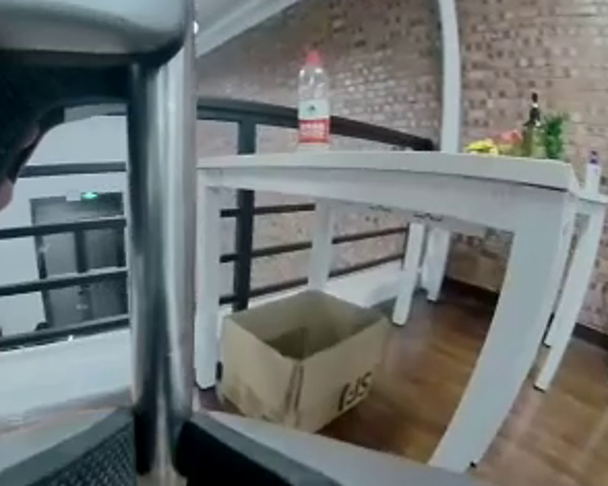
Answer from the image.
Q1. What distance separates the spot at pixel (404,54) from the camera? Answer in a sentence.
A1. The camera depth at the spot at pixel (404,54) is 2.17 meters.

Q2. Okay, the spot at pixel (321,236) versus the spot at pixel (443,164): which one's closer to the camera? Answer in a sentence.
A2. Of the spot at pixel (321,236) and the spot at pixel (443,164), nearest the camera position is the spot at pixel (443,164).

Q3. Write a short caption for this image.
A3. Open cardboard box under a white table

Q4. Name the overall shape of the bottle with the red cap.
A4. Roughly cylindrical, narrowing at the top

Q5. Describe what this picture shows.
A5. A white table with a red-capped plastic bottle on it stands over an open cardboard box on a wood-look floor, with dark railings and a brick wall behind.

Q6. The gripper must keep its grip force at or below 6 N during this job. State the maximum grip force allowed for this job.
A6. 6 N

